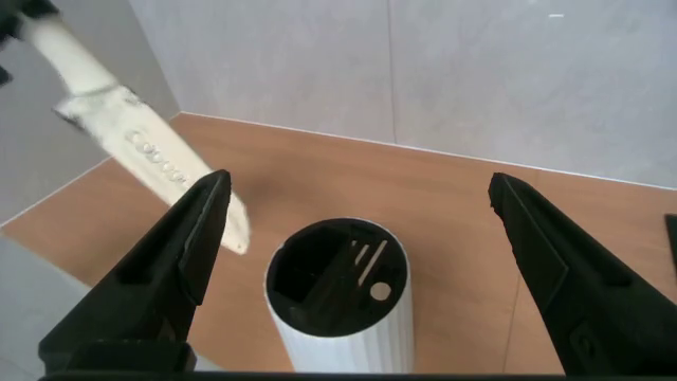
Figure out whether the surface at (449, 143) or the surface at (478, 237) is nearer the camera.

the surface at (478, 237)

